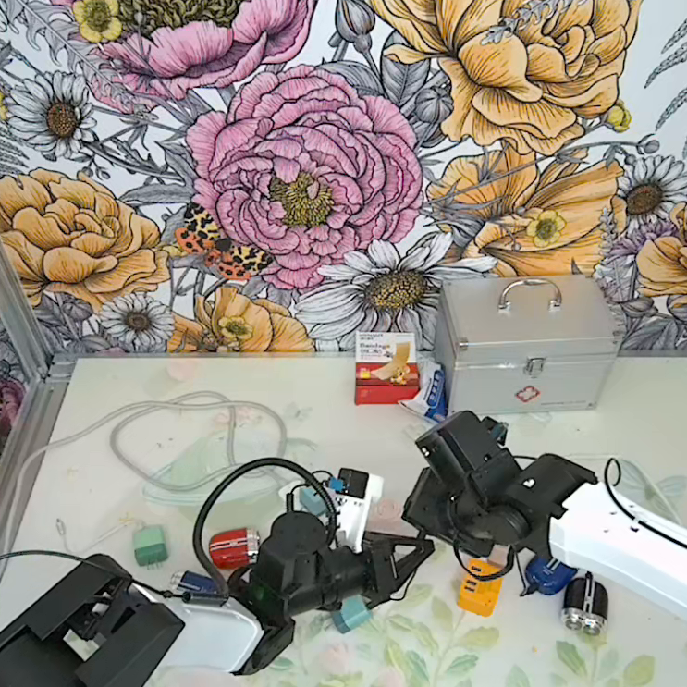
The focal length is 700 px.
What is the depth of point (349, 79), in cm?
90.6
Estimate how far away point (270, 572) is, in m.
0.707
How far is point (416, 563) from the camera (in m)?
0.834
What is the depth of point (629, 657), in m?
0.894
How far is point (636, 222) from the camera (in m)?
1.074
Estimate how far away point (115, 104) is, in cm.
93.1
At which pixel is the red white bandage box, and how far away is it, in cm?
(386, 368), 117.5 cm
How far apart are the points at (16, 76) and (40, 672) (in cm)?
77.5
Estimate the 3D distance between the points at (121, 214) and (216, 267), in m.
0.162
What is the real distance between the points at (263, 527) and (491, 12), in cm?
72.7
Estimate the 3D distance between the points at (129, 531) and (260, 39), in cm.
67.8
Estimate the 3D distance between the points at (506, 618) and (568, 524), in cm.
42.9
